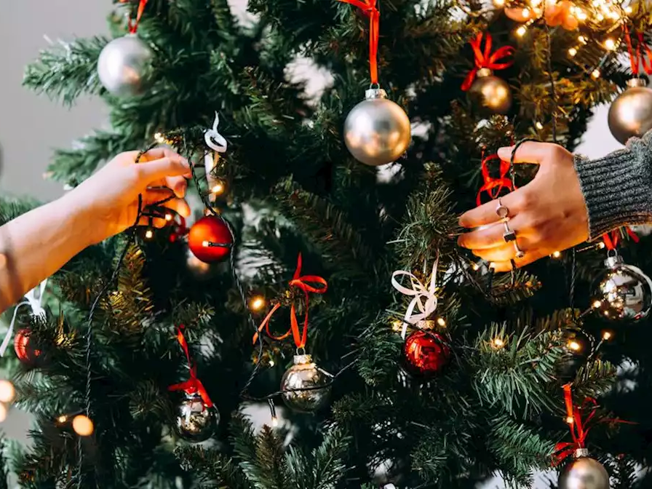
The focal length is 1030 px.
the large silver bauble at <377, 129> span across	2.7in
the knitted sweater cuff width	3.0in
